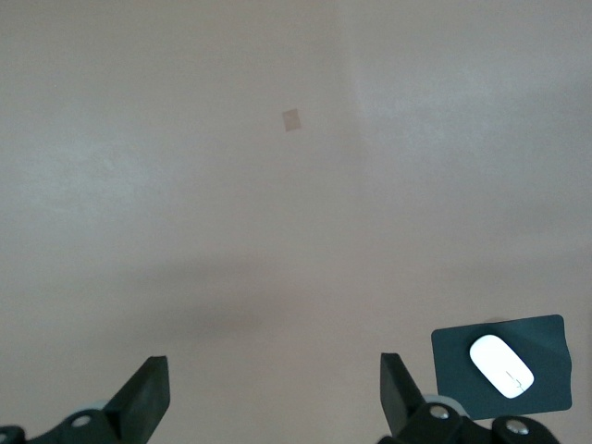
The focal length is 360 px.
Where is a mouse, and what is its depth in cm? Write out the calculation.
Location: (501, 365)
Edge pixels: (478, 340), (524, 391)
Apparent size = √((524 − 478)² + (391 − 340)²) = 69 px
Real size ≈ 10.9 cm
Depth = focal length × real size / apparent size = 360 × 10.9 / 69 = 56.9 cm
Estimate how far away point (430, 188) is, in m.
0.54
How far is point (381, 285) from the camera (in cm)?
55.9
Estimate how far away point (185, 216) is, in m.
0.56
